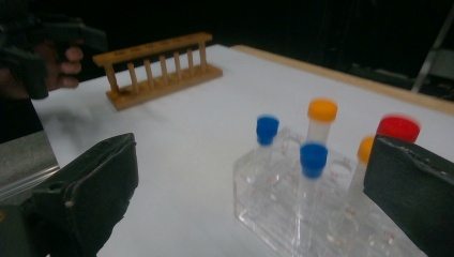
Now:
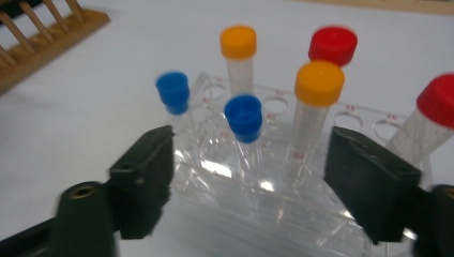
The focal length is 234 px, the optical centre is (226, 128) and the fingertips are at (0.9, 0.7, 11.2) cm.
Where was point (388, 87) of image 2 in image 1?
out of view
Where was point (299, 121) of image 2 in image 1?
[356, 182]
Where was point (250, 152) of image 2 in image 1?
[309, 189]
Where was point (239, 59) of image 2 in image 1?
[320, 121]
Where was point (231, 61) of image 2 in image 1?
[313, 122]
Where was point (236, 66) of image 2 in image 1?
[315, 127]
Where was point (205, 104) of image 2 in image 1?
[282, 150]
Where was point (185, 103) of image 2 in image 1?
[271, 139]
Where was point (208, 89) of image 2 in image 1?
[286, 140]
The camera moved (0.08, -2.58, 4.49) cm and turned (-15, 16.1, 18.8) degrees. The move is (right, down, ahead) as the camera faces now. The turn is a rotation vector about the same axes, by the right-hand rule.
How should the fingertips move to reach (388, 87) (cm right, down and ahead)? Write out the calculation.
Match in image 1: out of view, so can't triangulate
Depth: about 25.9 cm
Right of the camera: about 18.1 cm
Down from the camera: about -4.6 cm
Offset = (right, down, depth) - fingertips = (18.1, -4.6, 25.9) - (0.9, 0.7, 11.2) = (17.2, -5.3, 14.7) cm
Between the fingers? no
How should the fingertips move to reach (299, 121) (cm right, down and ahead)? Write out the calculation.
Match in image 1: (356, 182)
Lens distortion: small
Corrected for the turn = (356, 182) rotated by (15, -16.1, -18.8) degrees = (280, 88)
Disparity in y = 88 - 121 = -33 px
Pixels from centre = 88 - 128 = -40 px
Depth = (focal length * move down - pixels from centre * move ahead) / disparity = (234 * (-2.58) - (-40) * 4.49) / (-33) = (-603.72 - (-179.6)) / (-33) = -424.12 / (-33) = 12.9 cm
Right of the camera = (x - centre x) * depth / focal length = (299 - 226) * 12.9 / 234 = 4.0 cm
Down from the camera = (y - centre y) * depth / focal length = (121 - 128) * 12.9 / 234 = -0.4 cm
Offset = (right, down, depth) - fingertips = (4.0, -0.4, 12.9) - (0.9, 0.7, 11.2) = (3.1, -1.1, 1.7) cm
Between the fingers? no
